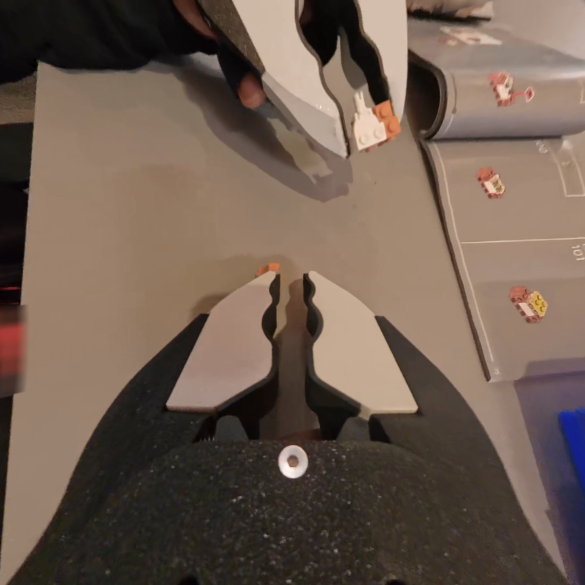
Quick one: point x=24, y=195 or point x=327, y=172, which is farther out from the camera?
point x=24, y=195

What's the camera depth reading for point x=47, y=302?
5.9 inches

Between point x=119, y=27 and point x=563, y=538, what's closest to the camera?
point x=563, y=538

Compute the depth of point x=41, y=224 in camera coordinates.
6.5 inches

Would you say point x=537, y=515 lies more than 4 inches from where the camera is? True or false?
true

